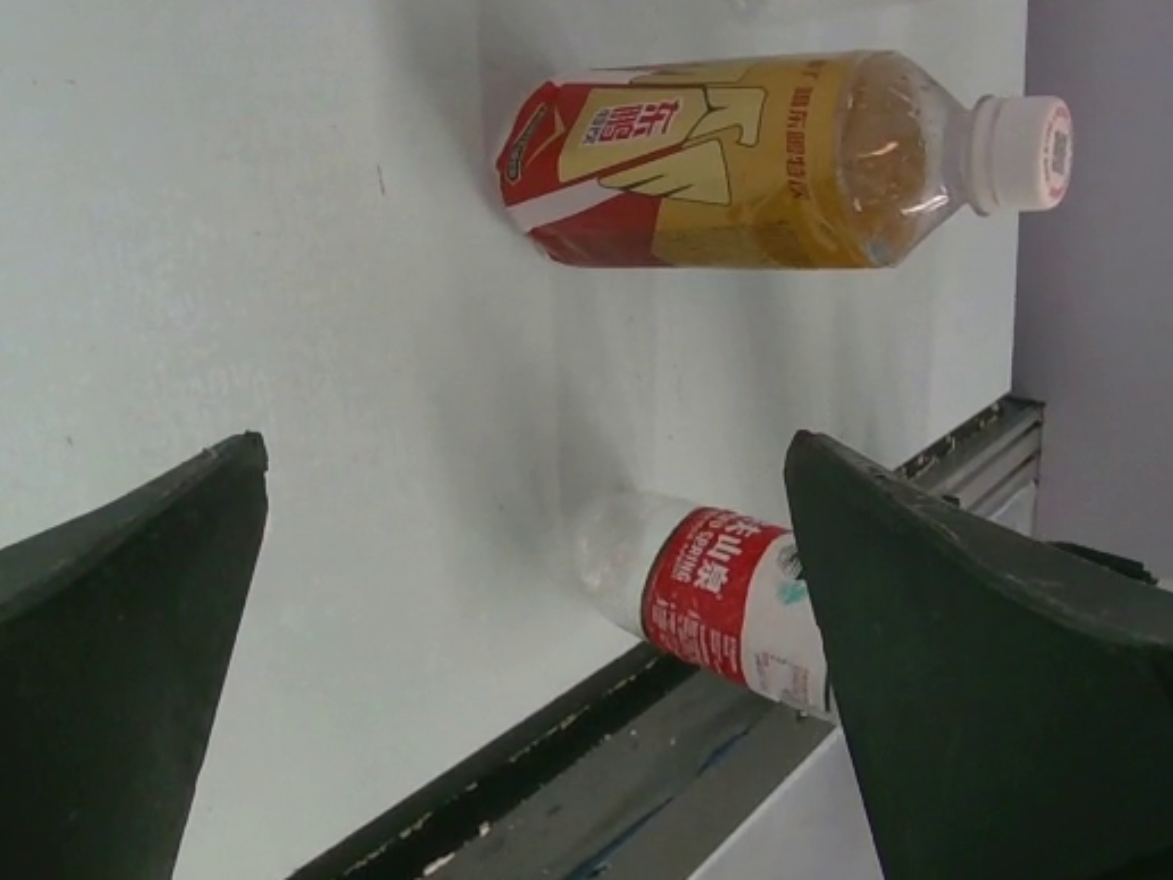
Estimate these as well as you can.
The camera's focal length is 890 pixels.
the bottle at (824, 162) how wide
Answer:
6.4 centimetres
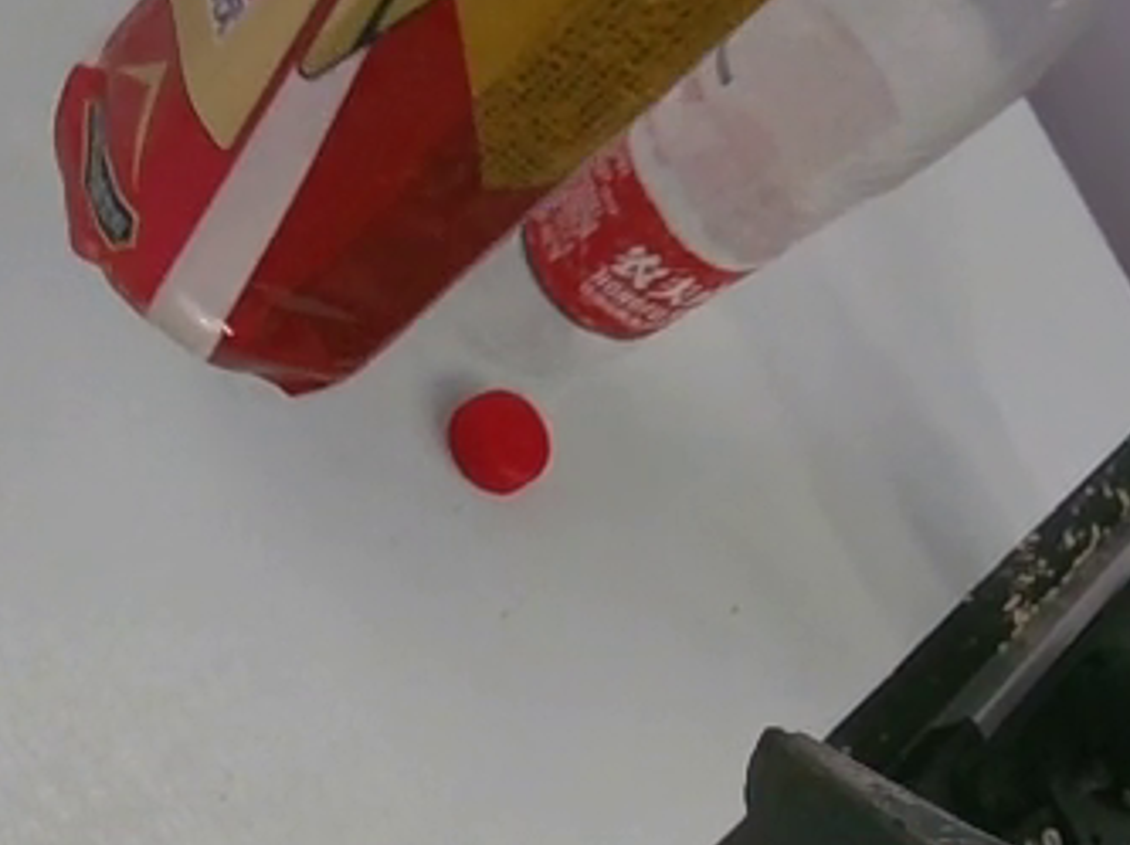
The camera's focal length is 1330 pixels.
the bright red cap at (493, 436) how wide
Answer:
3.2 centimetres
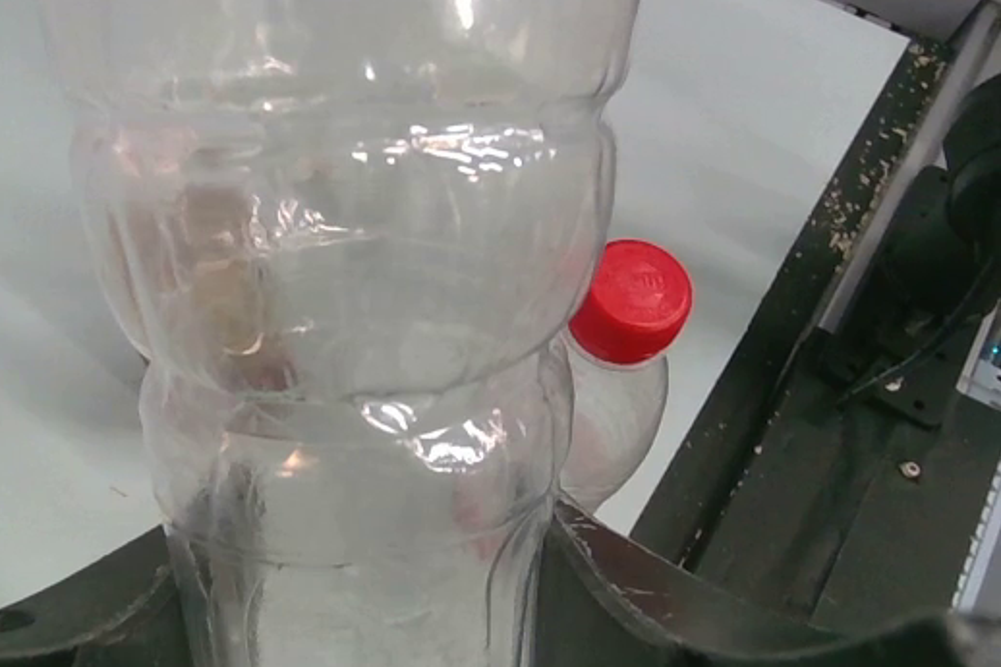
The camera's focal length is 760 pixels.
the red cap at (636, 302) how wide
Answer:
2.5 centimetres
